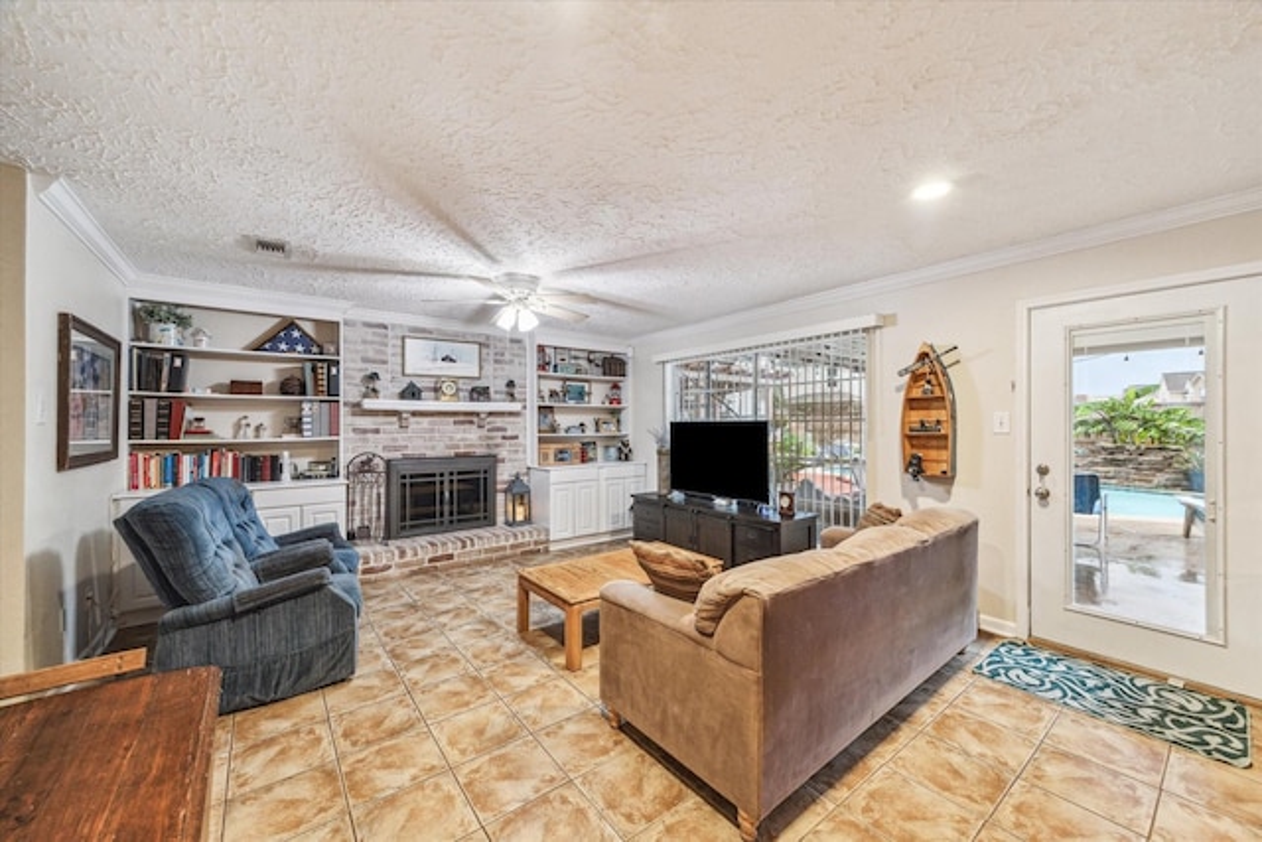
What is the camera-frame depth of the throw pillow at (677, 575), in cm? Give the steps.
Edge pixels: (631, 542), (722, 571)
Physical span across the line of sight ≈ 37.7 cm
Span in the image = √((722 − 631)² + (571 − 542)²) = 96 px
Focal length ≈ 510 px
Depth = focal length × physical span / span in the image = 510 × 37.7 / 96 = 200.3 cm
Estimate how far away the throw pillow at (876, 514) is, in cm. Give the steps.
Edge pixels: (857, 523), (903, 514)
Physical span across the line of sight ≈ 26.4 cm
Span in the image = √((903 − 857)² + (523 − 514)²) = 47 px
Depth = focal length × physical span / span in the image = 510 × 26.4 / 47 = 286.5 cm
